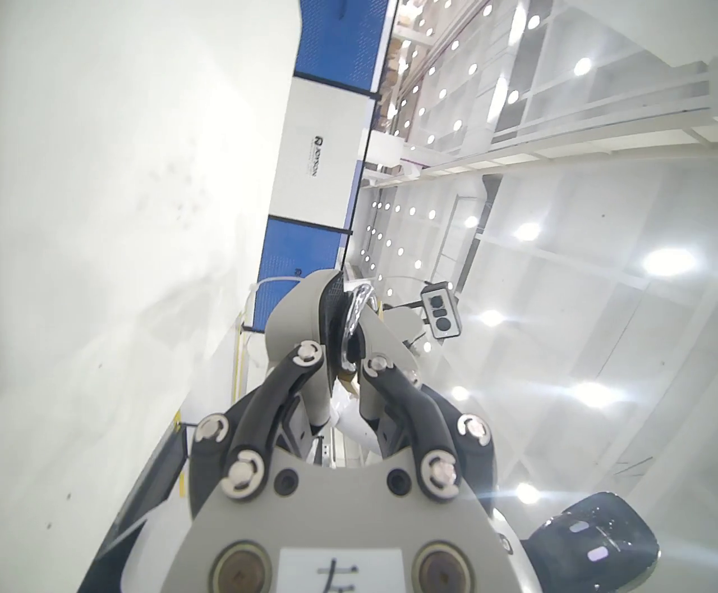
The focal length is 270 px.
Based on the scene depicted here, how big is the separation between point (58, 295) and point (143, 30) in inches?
5.68

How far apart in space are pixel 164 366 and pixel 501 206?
525.6cm

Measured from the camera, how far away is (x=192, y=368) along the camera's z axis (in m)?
0.349

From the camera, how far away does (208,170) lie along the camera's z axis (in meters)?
0.257

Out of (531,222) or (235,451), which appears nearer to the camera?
(235,451)

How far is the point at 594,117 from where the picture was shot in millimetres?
3006

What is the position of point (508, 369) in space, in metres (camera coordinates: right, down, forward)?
(2.538, 1.138, 4.166)

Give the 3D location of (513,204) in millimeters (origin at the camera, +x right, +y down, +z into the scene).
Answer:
(2668, -1490, 4230)

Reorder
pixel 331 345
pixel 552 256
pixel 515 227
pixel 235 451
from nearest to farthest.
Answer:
pixel 235 451 → pixel 331 345 → pixel 552 256 → pixel 515 227

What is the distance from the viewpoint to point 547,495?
11.608 feet

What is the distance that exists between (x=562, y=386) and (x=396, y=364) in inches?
180.25

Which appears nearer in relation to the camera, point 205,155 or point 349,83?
point 205,155

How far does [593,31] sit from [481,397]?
544.2 cm

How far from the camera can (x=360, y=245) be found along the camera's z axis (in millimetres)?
6992

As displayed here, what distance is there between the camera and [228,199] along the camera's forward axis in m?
0.330

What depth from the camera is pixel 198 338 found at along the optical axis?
0.345 meters

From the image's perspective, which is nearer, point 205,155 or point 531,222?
point 205,155

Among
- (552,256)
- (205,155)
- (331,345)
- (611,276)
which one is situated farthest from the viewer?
(552,256)

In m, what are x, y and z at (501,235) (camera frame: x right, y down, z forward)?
(2.560, -1.026, 4.400)

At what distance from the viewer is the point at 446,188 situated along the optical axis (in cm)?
557.8

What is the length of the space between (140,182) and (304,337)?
154 mm

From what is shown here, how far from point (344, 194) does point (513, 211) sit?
9.744 ft

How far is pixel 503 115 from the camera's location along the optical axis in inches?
165.90
